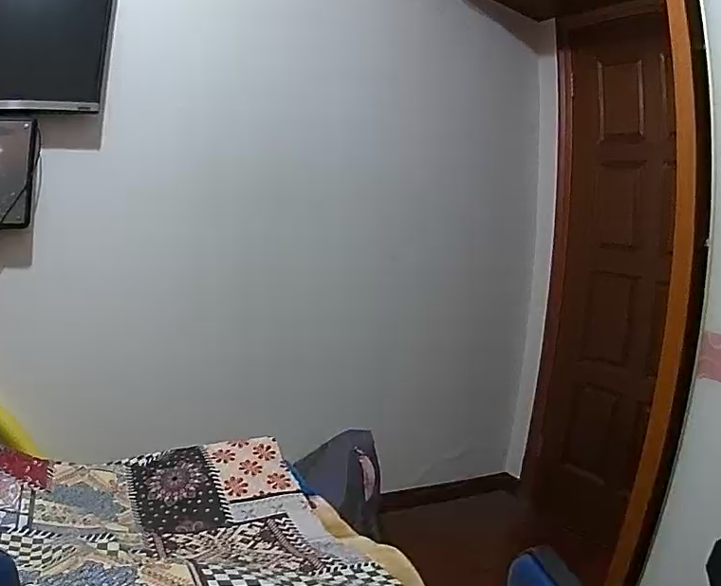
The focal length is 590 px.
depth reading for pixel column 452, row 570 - 1.72 m
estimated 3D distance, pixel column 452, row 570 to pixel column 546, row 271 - 1.21 m
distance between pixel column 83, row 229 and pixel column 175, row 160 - 0.32 m
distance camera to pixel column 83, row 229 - 1.42 m
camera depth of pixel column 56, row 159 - 1.37 m
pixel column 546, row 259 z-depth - 2.30 m
